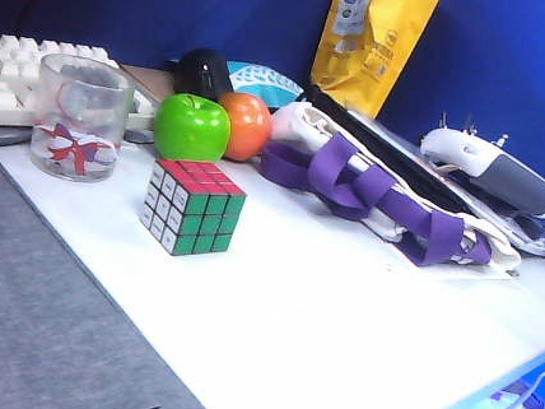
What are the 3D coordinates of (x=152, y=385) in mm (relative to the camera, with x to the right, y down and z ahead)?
(-64, 96, 301)

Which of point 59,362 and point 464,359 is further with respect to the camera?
point 464,359

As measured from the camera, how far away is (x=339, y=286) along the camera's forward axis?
20.16 inches

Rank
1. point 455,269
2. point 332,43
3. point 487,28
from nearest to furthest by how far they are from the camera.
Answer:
point 455,269 → point 487,28 → point 332,43

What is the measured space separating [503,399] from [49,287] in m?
0.478

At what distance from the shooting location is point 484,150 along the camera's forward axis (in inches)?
27.10

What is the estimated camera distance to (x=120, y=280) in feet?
1.341

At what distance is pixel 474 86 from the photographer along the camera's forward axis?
0.874m

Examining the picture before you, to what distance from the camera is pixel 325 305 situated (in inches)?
18.67

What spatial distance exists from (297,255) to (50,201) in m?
0.218

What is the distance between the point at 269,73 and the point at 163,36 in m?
0.150

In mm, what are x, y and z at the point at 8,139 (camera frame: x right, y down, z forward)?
(-238, -58, 532)

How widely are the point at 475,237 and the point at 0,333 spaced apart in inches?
18.93

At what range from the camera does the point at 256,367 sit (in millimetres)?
375

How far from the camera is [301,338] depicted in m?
0.421

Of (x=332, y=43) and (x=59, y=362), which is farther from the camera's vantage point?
(x=332, y=43)

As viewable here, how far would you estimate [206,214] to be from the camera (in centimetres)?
46.2

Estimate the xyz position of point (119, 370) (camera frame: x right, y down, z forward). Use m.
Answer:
(-0.082, 0.088, 0.304)

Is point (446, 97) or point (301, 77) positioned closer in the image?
point (446, 97)

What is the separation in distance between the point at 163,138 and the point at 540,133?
1.731ft

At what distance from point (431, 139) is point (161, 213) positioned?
44.7cm

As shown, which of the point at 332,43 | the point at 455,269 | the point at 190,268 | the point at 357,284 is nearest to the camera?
the point at 190,268

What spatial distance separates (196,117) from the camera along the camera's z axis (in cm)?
59.7
